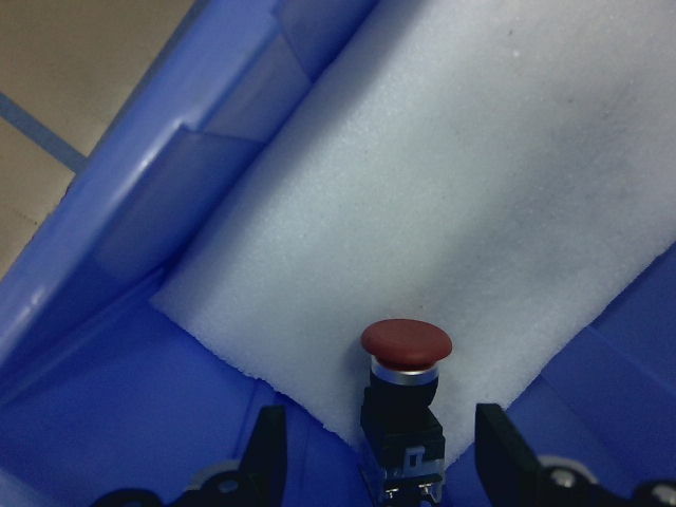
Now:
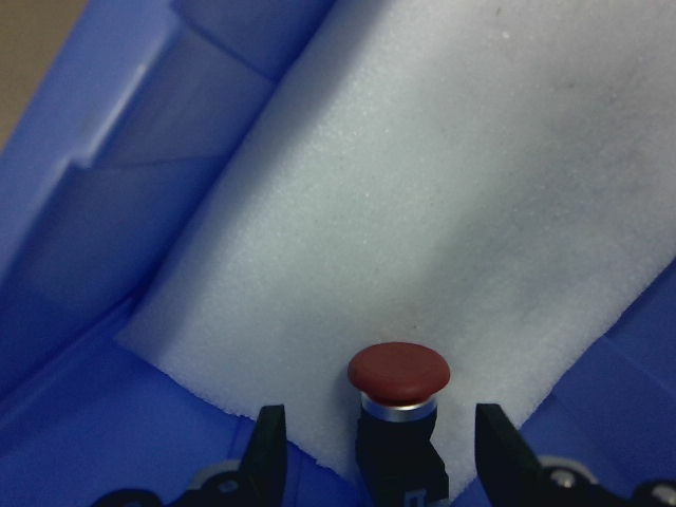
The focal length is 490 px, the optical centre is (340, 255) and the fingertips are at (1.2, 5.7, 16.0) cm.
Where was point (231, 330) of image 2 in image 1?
[256, 299]
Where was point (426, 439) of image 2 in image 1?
[426, 406]
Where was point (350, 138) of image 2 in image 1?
[375, 135]
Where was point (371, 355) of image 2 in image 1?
[382, 327]
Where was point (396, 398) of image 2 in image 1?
[404, 363]
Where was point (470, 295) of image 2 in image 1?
[472, 281]
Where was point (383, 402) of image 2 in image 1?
[391, 366]
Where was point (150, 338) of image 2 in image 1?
[182, 302]
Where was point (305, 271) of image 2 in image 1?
[327, 251]
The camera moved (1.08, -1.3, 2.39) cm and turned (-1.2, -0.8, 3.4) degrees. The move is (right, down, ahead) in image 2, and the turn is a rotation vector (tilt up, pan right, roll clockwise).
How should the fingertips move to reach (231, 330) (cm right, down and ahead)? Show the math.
In image 1: (256, 299)
Lens distortion: small
With the camera's turn undone = (256, 299) rotated by (1.2, 0.8, -3.4) degrees = (266, 293)
Parallax in y = 293 − 330 = -37 px
Pixels from centre = 293 − 255 = 38 px
Depth = (focal length × move down − pixels from centre × move ahead) ÷ parallax = (490 × (-1.3) − 38 × 2.39) ÷ (-37) = (-637 − 90.82) ÷ (-37) = -727.82 ÷ (-37) = 19.7 cm
Right of the camera = (x − centre x) × depth ÷ focal length = (231 − 340) × 19.7 ÷ 490 = -4.4 cm
Down from the camera = (y − centre y) × depth ÷ focal length = (330 − 255) × 19.7 ÷ 490 = 3.0 cm
Offset = (right, down, depth) − fingertips = (-4.4, 3.0, 19.7) − (1.2, 5.7, 16.0) = (-5.6, -2.7, 3.7) cm
Between the fingers? no
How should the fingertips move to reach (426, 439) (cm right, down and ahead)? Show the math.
In image 1: (426, 406)
Lens distortion: small
With the camera's turn undone = (426, 406) rotated by (1.2, 0.8, -3.4) degrees = (441, 390)
Parallax in y = 390 − 439 = -49 px
Pixels from centre = 390 − 255 = 135 px
Depth = (focal length × move down − pixels from centre × move ahead) ÷ parallax = (490 × (-1.3) − 135 × 2.39) ÷ (-49) = (-637 − 322.65) ÷ (-49) = -959.65 ÷ (-49) = 19.6 cm
Right of the camera = (x − centre x) × depth ÷ focal length = (426 − 340) × 19.6 ÷ 490 = 3.4 cm
Down from the camera = (y − centre y) × depth ÷ focal length = (439 − 255) × 19.6 ÷ 490 = 7.4 cm
Offset = (right, down, depth) − fingertips = (3.4, 7.4, 19.6) − (1.2, 5.7, 16.0) = (2.2, 1.7, 3.6) cm
Between the fingers? no
